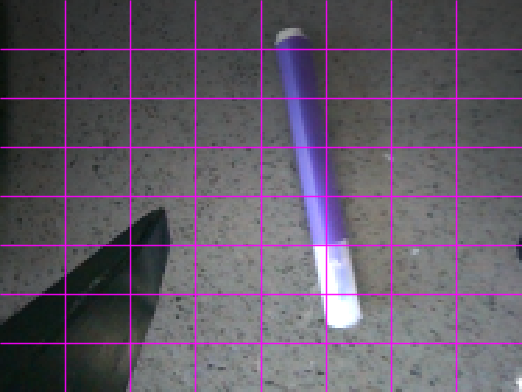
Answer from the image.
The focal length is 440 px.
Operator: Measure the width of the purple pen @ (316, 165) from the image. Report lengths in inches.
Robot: 0.6
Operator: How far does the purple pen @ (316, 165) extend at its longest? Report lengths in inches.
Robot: 5.2
